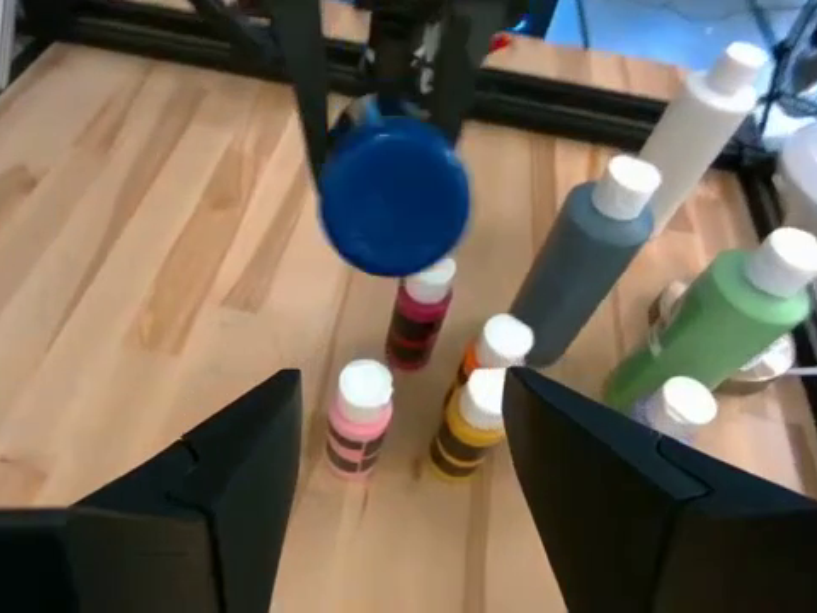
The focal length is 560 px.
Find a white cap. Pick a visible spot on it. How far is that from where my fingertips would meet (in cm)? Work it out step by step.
Where the fingertips would meet: at (416, 396), depth ≈ 10.9 cm
White cap: at (787, 263), depth ≈ 25.9 cm
Ahead = object depth − fingertip depth = 25.9 − 10.9 = 15.0 cm
Right of the fingertips ≈ 19.0 cm
Down from the fingertips ≈ -3.7 cm
Distance = √(ahead² + right² + down²) = √(15.0² + 19.0² + (-3.7)²) = 24.5 cm
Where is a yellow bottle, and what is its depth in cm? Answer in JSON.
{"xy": [470, 433], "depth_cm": 29.2}
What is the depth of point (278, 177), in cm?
49.4
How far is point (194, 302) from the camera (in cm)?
40.8
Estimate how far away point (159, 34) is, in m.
0.58
